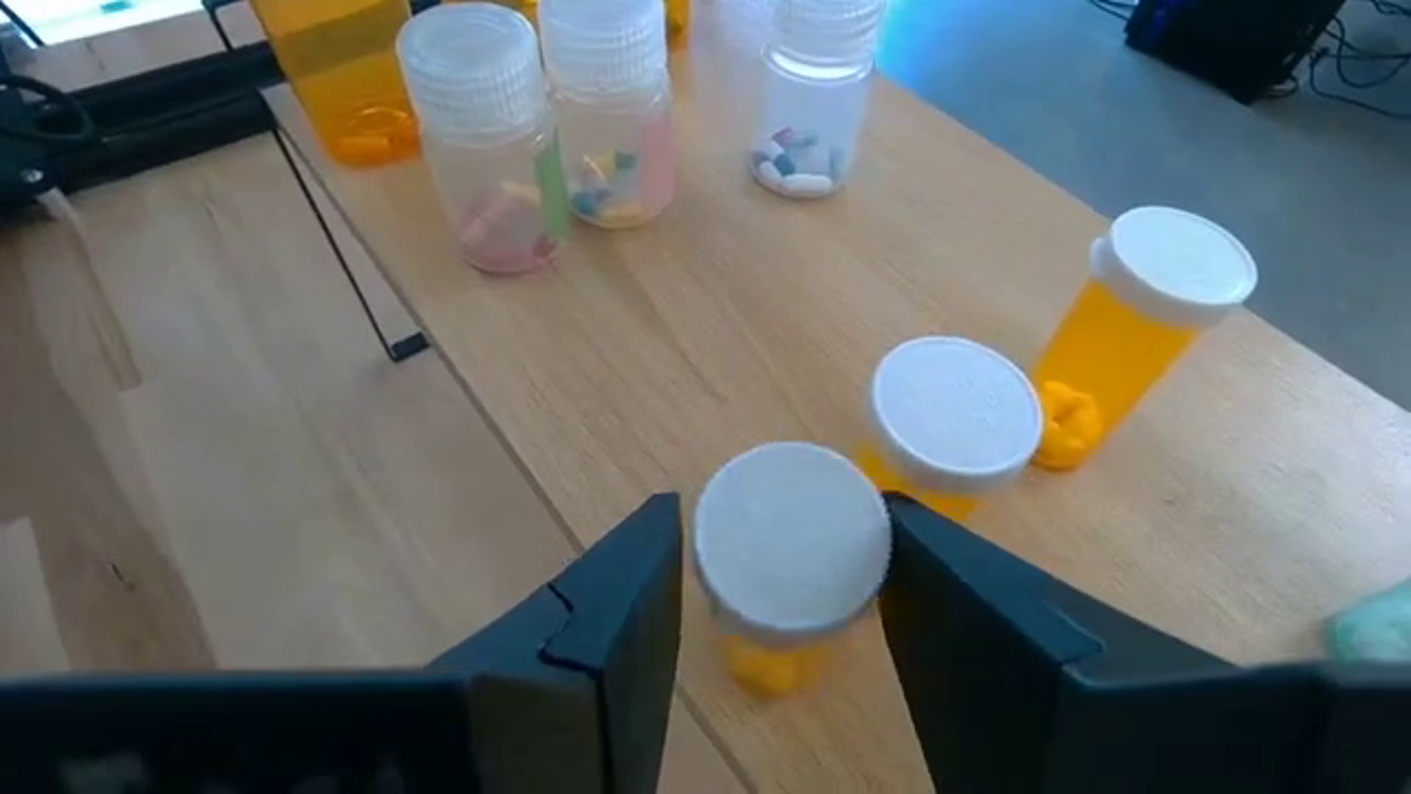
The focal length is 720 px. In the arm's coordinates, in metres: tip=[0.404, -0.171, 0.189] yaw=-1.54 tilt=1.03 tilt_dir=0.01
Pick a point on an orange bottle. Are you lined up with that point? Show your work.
Orange bottle: at (788, 559)
Spot straight below the gripper: (790, 521)
Error right in the picture ≈ -0.002 m
Error up in the picture ≈ -0.012 m
Picture right, in the arm's axes = (cos(yaw), sin(yaw)) = (cos(-1.54), sin(-1.54)) = (0.031, -1.000)
Picture up, in the arm's axes = (-sin(yaw), cos(yaw)) = (1.000, 0.031)
Move = error right · picture right + error up · picture up = -0.002 · (0.031, -1.000) + (-0.012) · (1.000, 0.031) = (-0.012, 0.002) m
Target = tip + move = (0.404, -0.171) + (-0.012, 0.002) = (0.392, -0.169) m
Length of the move = √((-0.012)² + 0.002²) = 0.012 m
Lined up (within 0.02 m)? 0.012 < 0.02, so yes
